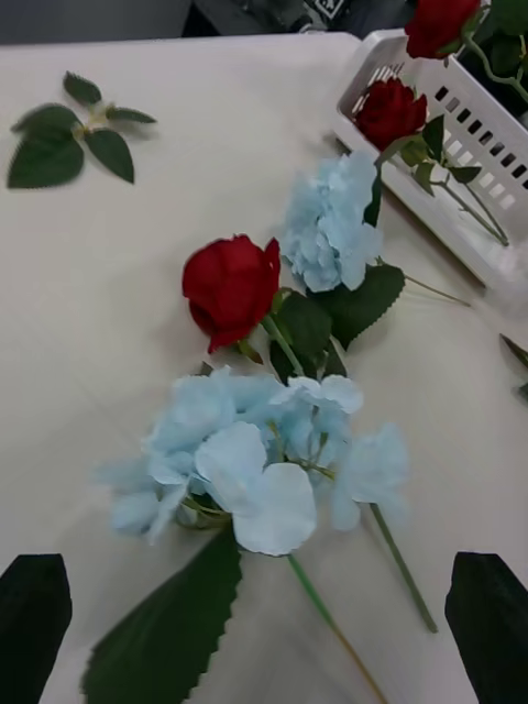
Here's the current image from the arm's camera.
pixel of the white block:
No white block in this image
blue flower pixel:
[259, 462]
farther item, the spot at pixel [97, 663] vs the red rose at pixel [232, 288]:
The red rose at pixel [232, 288]
